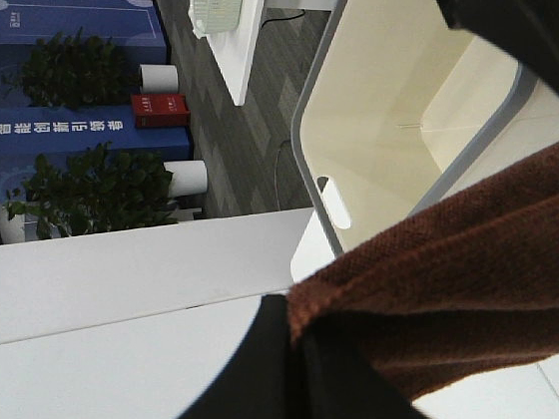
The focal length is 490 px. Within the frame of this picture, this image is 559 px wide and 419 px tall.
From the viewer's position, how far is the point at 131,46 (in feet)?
16.98

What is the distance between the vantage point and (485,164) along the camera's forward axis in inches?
16.67

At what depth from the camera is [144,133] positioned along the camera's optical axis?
5014 mm

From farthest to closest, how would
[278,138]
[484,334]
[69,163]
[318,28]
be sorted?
[69,163]
[278,138]
[318,28]
[484,334]

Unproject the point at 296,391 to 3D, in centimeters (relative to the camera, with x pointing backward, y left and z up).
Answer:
(-9.9, -0.3, -3.6)

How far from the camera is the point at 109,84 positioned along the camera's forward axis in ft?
16.86

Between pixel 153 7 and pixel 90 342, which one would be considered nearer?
pixel 90 342

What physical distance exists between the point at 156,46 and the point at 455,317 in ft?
18.32

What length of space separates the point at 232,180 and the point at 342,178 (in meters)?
3.53

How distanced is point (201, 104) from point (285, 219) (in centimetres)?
341.8

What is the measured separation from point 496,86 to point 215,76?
12.432 feet

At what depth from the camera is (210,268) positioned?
136.7 centimetres

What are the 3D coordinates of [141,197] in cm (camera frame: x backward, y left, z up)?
(-439.8, 122.6, 11.2)

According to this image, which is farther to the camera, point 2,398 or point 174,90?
point 174,90

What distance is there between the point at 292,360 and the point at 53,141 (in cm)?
512.0

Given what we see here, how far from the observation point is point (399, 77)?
2.286 ft

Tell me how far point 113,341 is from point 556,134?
3.293 ft

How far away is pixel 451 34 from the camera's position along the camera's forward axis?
0.66 meters

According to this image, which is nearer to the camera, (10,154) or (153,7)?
(10,154)

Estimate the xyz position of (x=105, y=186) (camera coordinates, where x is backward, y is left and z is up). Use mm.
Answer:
(-4300, 1506, 204)

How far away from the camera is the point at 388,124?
29.81 inches

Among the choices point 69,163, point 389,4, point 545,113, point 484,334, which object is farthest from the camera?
point 69,163

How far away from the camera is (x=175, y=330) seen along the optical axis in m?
1.18
